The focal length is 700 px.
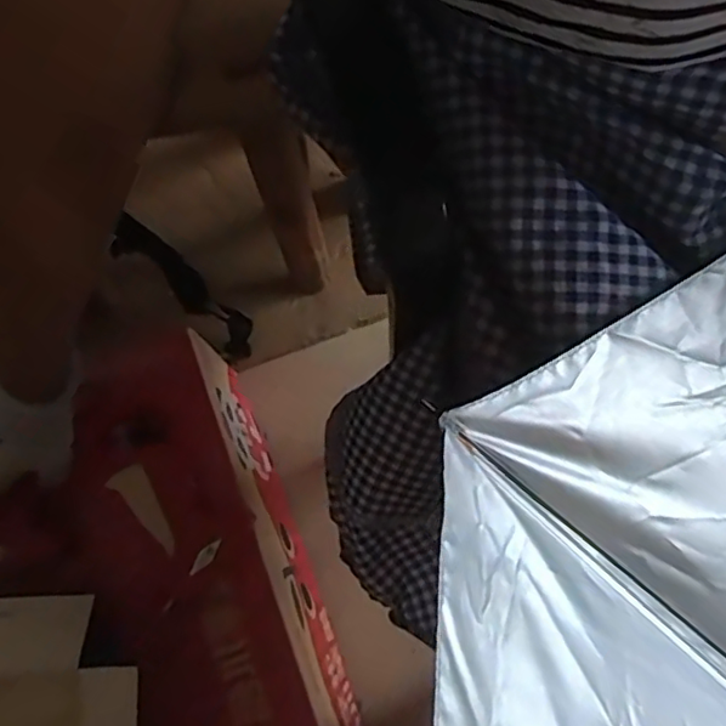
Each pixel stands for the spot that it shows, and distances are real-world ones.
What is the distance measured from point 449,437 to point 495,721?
0.090 metres

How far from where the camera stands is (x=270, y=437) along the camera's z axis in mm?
771

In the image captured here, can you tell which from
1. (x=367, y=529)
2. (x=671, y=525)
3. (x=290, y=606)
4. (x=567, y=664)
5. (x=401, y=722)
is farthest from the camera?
(x=401, y=722)

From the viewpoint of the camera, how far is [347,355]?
2.605ft

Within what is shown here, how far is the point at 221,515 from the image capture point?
574 millimetres

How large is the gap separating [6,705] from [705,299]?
1.701 feet

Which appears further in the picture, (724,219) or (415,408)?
(415,408)

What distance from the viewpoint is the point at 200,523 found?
1.869 feet

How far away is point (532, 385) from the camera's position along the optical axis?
0.263 metres

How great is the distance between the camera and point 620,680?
0.718ft

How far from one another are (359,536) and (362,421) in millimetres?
83

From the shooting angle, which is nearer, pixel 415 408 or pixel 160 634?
pixel 415 408

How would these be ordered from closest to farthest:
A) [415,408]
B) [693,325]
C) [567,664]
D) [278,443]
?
1. [567,664]
2. [693,325]
3. [415,408]
4. [278,443]

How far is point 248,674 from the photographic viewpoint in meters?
0.549

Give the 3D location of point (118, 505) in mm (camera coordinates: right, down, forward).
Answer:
(-200, 117, 566)

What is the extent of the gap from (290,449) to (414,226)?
48.2 centimetres

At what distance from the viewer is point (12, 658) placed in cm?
50.2

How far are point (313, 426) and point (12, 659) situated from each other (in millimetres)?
370

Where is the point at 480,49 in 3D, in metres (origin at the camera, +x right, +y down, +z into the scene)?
(0.051, -0.136, 0.306)

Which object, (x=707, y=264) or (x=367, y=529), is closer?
(x=707, y=264)

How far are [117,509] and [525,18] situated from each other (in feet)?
1.542

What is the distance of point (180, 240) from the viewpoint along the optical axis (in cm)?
77.9

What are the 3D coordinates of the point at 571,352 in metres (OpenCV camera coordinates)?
(0.081, -0.004, 0.273)
